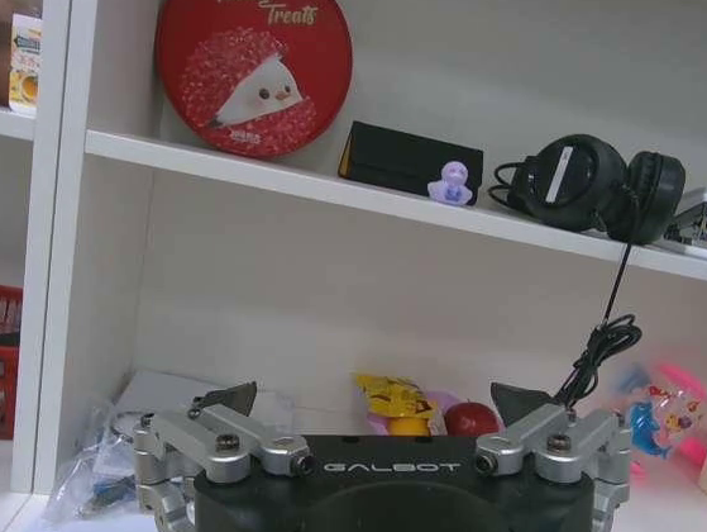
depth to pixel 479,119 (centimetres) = 67.8
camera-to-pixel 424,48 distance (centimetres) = 64.8
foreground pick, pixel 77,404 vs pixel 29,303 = pixel 29,303
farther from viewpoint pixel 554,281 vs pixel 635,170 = pixel 554,281
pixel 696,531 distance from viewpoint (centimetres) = 63.4
